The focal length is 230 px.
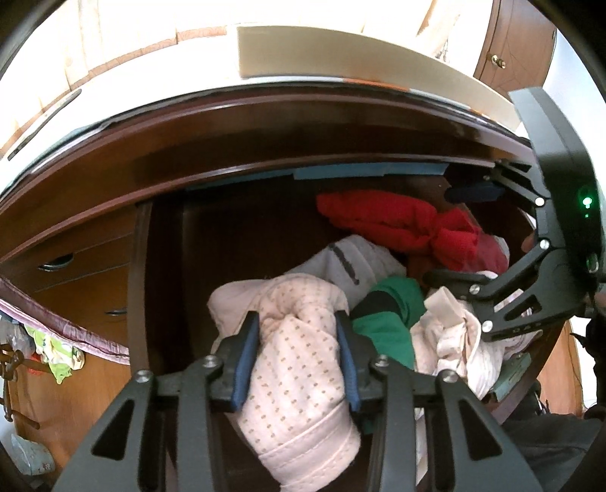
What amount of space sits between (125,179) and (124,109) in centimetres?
3.9

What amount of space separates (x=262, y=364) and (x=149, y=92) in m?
0.134

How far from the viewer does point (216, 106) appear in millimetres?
76

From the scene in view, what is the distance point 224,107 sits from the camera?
0.077 m

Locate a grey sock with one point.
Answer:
(352,261)

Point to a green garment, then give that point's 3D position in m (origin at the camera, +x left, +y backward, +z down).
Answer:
[390,322], at (-0.053, -0.119, 0.036)

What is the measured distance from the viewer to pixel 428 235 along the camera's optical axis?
0.526 ft

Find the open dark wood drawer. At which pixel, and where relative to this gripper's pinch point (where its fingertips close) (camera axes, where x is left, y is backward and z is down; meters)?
(167, 265), offset (0.090, -0.013, -0.030)

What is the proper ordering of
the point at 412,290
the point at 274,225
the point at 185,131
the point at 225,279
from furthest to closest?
the point at 274,225
the point at 225,279
the point at 412,290
the point at 185,131

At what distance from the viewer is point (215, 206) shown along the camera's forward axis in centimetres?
21.9

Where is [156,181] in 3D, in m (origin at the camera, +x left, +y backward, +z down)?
(0.075, -0.104, -0.041)

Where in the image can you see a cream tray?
[341, 57]

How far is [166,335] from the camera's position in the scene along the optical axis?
0.113m

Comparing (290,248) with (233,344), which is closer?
(233,344)

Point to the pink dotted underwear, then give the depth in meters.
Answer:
(299, 341), 0.086 meters

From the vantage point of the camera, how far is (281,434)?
0.198ft

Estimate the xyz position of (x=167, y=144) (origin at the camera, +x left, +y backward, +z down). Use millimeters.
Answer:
(57, -83, -51)

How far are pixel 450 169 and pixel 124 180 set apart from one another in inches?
15.23

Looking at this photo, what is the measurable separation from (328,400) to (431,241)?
0.469 feet

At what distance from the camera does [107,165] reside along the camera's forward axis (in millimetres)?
76

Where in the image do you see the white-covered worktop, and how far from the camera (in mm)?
[152, 98], 68 mm

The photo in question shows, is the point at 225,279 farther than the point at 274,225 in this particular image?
No

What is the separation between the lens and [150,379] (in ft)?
0.197
